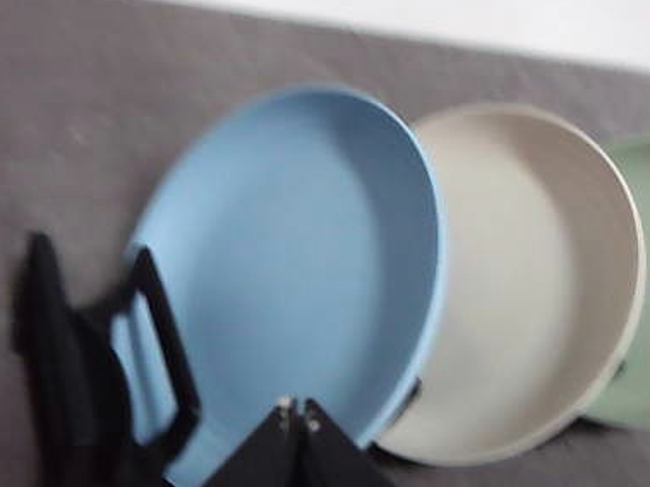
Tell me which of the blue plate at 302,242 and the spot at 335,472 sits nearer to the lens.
the spot at 335,472
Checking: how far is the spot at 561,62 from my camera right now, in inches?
41.5 in
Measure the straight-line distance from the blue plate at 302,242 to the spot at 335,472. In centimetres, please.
29.1 cm
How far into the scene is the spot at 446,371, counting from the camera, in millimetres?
429 mm
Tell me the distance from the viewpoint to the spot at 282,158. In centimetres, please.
40.4 cm
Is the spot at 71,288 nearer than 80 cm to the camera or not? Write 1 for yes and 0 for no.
1
